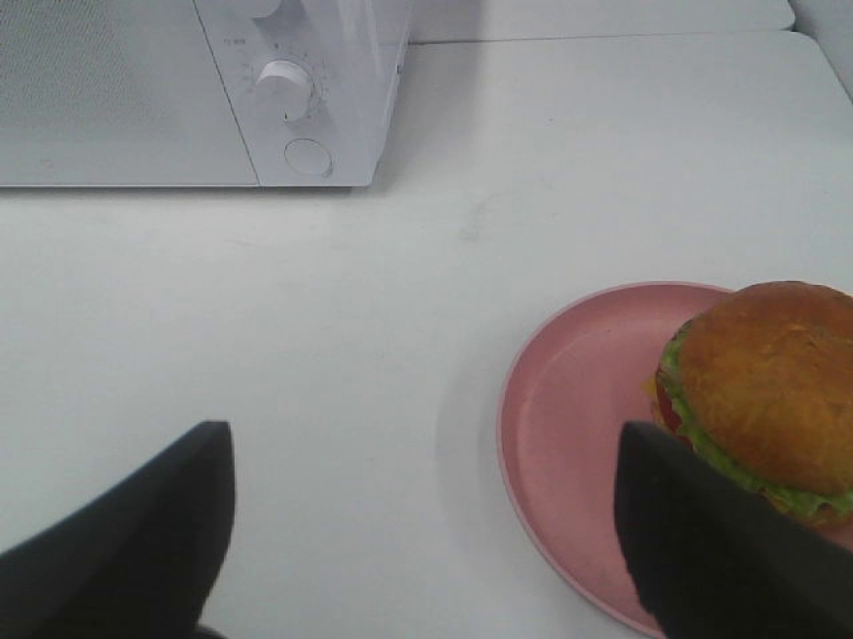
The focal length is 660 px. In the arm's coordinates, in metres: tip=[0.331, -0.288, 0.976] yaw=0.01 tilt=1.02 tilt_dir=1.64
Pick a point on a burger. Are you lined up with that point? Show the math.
Burger: at (765, 392)
Going straight down, the gripper lands: below the image
Error right in the image ≈ 0.128 m
Error up in the image ≈ 0.082 m
Image right, in the arm's axes = (cos(yaw), sin(yaw)) = (cos(0.01), sin(0.01)) = (1.000, 0.010)
Image up, in the arm's axes = (-sin(yaw), cos(yaw)) = (-0.010, 1.000)
Move = error right * image right + error up * image up = 0.128 * (1.000, 0.010) + 0.082 * (-0.010, 1.000) = (0.127, 0.083) m
Goal = tip + move = (0.331, -0.288) + (0.127, 0.083) = (0.458, -0.205) m
Distance to move = sqrt(0.127^2 + 0.083^2) = 0.152 m
Lined up (within 0.02 m)? 0.152 >= 0.02, so no
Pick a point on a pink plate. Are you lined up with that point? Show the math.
Pink plate: at (572, 401)
Going straight down, the gripper lands: below the image
Error right in the image ≈ 0.069 m
Error up in the image ≈ 0.137 m
Image right, in the arm's axes = (cos(yaw), sin(yaw)) = (cos(0.01), sin(0.01)) = (1.000, 0.010)
Image up, in the arm's axes = (-sin(yaw), cos(yaw)) = (-0.010, 1.000)
Move = error right * image right + error up * image up = 0.069 * (1.000, 0.010) + 0.137 * (-0.010, 1.000) = (0.068, 0.138) m
Goal = tip + move = (0.331, -0.288) + (0.068, 0.138) = (0.399, -0.150) m
Distance to move = sqrt(0.068^2 + 0.138^2) = 0.154 m
Lined up (within 0.02 m)? 0.154 >= 0.02, so no
